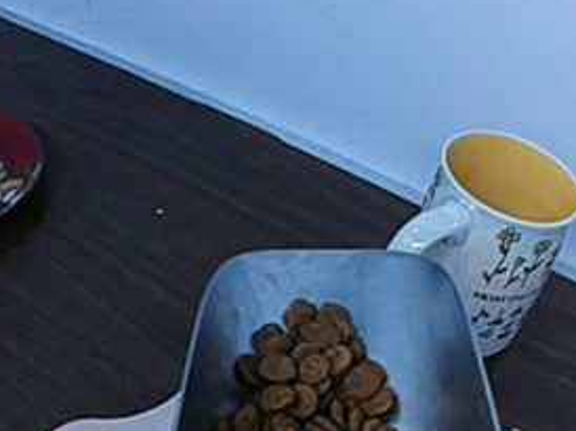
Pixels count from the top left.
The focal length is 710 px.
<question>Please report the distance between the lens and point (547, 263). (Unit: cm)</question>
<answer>Somewhere near 38.4 cm.</answer>
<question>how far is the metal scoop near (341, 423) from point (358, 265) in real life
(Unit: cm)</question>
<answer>Around 3.9 cm, point to point.</answer>
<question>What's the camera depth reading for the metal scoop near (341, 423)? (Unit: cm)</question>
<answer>14.6 cm, roughly.</answer>
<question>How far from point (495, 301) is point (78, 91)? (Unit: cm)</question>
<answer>~39.9 cm</answer>
